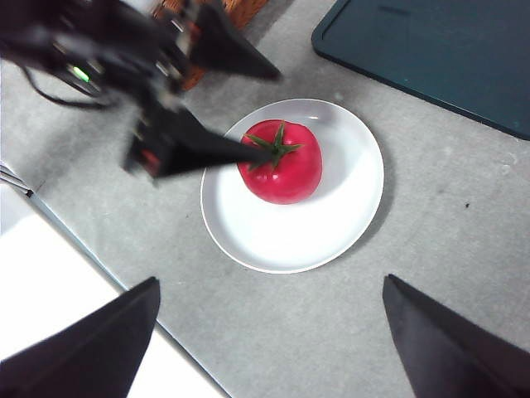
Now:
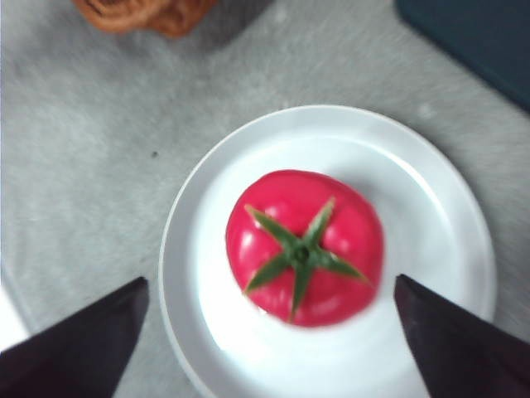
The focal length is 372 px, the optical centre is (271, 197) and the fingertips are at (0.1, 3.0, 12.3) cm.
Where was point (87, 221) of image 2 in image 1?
[146, 204]
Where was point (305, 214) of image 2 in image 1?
[273, 130]
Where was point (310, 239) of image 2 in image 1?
[277, 141]
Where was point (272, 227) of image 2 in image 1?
[260, 142]
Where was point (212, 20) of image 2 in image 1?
[209, 75]
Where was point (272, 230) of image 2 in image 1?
[260, 143]
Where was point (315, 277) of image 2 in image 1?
[282, 158]
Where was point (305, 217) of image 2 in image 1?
[273, 132]
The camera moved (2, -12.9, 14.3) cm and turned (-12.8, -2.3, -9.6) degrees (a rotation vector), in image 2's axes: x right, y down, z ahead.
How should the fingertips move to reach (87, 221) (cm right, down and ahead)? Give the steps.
Match in image 1: (146, 204)
Lens distortion: small
Without the rotation = (146, 204) rotated by (12.8, 2.3, 9.6) degrees = (167, 100)
Shift in y = 100 - 221 = -121 px
Pixels from centre = 100 - 197 = -97 px
Depth = (focal length * move down - pixels from centre * move ahead) / shift = (372 * (-12.9) - (-97) * 14.3) / (-121) = (-4798.8 - (-1387.1)) / (-121) = -3411.7 / (-121) = 28.2 cm
Right of the camera = (x - centre x) * depth / focal length = (87 - 271) * 28.2 / 372 = -13.9 cm
Down from the camera = (y - centre y) * depth / focal length = (221 - 197) * 28.2 / 372 = 1.8 cm
Offset = (right, down, depth) - fingertips = (-13.9, 1.8, 28.2) - (0.1, 3.0, 12.3) = (-14.0, -1.2, 15.9) cm
Would closing now pinch that exact spot? no
